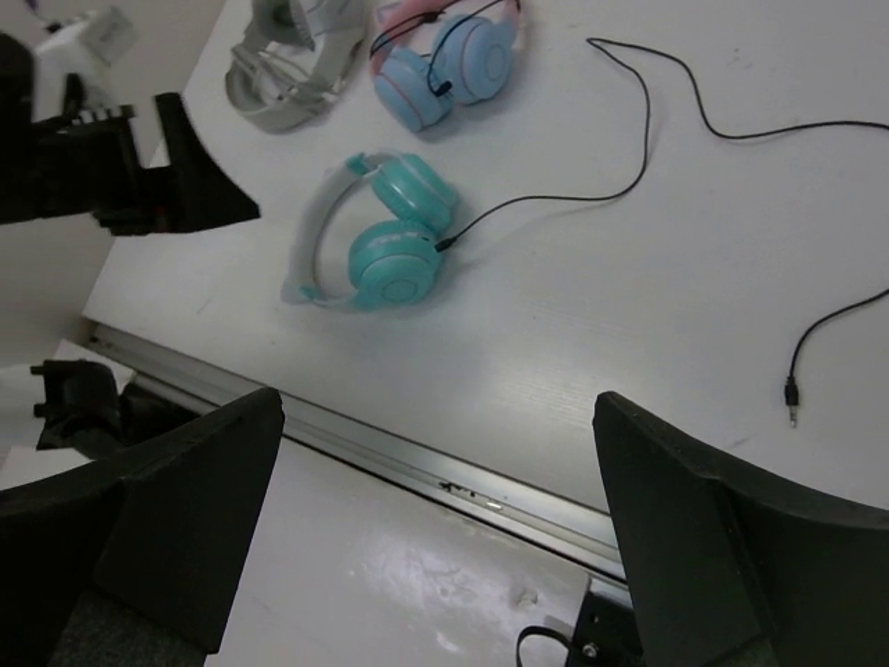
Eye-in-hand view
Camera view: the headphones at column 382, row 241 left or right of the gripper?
Left

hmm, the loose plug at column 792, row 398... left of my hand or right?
Right

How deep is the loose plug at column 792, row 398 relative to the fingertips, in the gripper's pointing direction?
125 millimeters

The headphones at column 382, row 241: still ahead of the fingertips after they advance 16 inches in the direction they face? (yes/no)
No

